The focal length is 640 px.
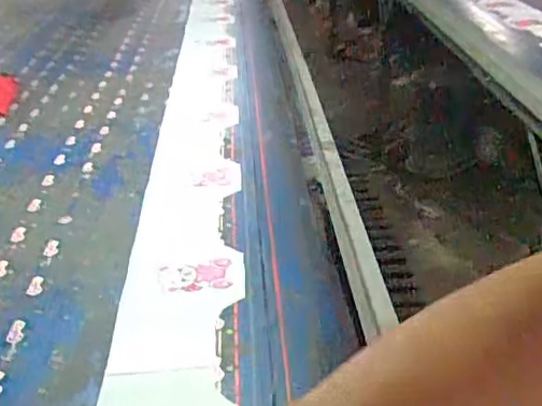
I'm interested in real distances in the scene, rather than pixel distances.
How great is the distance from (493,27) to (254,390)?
1529 millimetres

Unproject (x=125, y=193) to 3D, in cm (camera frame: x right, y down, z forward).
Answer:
(-20.7, -1.3, 90.8)

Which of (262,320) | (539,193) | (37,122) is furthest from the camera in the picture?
(539,193)

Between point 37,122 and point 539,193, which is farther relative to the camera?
point 539,193

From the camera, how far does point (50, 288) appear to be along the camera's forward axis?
0.72 metres

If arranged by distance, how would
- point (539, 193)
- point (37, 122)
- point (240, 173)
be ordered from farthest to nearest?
point (539, 193) > point (37, 122) > point (240, 173)

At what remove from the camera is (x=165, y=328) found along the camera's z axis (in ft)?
2.16

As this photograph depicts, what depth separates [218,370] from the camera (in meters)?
0.60

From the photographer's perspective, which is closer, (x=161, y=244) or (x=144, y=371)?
(x=144, y=371)

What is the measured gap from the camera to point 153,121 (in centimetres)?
119.2

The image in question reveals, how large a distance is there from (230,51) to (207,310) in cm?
100.3

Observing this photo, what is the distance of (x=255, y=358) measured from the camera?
0.62 m

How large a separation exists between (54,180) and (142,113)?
304 mm

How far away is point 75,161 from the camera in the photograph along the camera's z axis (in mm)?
1023

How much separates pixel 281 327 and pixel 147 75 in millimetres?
887

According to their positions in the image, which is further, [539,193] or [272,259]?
[539,193]

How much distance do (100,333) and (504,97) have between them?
954mm

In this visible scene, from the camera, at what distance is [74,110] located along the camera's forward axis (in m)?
1.28

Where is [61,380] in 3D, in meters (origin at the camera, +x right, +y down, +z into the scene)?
(-0.195, 0.166, 0.599)

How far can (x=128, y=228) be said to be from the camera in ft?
2.75

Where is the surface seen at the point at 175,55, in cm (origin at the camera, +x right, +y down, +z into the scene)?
(-22.9, -35.6, 152.8)

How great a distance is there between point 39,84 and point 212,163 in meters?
0.62

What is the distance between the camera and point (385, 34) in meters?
1.85
